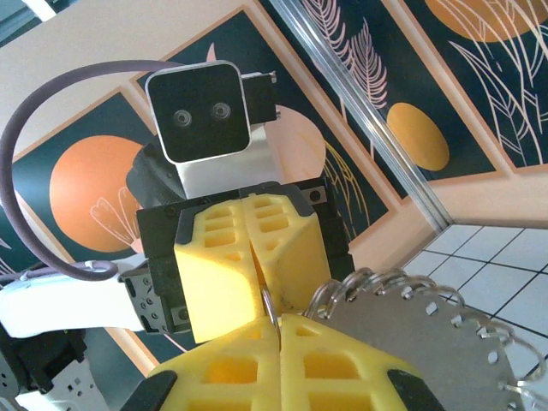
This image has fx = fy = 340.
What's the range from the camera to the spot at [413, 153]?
Approx. 80.6cm
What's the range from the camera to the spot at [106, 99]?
Approx. 75.0cm
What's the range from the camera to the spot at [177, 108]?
Approx. 15.4cm
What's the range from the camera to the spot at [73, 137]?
Approx. 73.9cm
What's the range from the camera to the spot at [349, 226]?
Approx. 84.3cm
